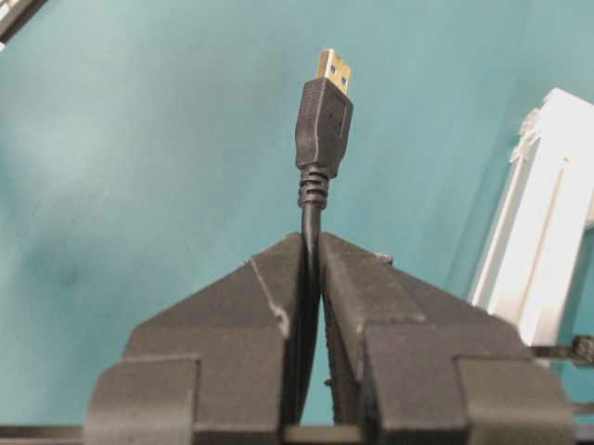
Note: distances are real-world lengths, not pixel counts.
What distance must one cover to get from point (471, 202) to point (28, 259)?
200mm

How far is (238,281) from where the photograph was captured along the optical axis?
0.12m

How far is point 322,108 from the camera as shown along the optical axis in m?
0.14

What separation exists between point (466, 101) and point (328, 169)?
0.20m

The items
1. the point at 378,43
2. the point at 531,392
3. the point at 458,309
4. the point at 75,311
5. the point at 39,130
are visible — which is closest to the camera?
the point at 531,392

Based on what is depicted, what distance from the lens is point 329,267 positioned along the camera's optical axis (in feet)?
0.42

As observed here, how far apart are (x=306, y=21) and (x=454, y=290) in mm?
158

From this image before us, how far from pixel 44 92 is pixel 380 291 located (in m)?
0.22

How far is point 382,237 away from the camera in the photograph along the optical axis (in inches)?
10.87

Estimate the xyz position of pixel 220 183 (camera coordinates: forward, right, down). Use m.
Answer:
(0.272, -0.033, -0.022)

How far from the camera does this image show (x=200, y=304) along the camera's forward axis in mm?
102

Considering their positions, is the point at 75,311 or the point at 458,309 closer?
the point at 458,309

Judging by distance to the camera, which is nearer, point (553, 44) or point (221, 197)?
point (221, 197)

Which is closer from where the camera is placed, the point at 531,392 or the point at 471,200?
the point at 531,392

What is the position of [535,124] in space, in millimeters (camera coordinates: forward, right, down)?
(296, 119, -52)

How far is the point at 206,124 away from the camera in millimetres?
283

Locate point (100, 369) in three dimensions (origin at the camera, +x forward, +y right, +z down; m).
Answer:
(0.233, -0.075, 0.054)

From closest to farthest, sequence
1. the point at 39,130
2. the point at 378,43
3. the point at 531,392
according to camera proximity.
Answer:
1. the point at 531,392
2. the point at 39,130
3. the point at 378,43

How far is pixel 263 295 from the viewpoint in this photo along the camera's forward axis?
10.7 cm

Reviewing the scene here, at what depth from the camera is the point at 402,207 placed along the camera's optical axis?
0.931 ft

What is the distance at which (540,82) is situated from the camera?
1.076 ft

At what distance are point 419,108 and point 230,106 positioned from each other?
96 mm

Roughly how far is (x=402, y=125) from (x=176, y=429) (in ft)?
0.81
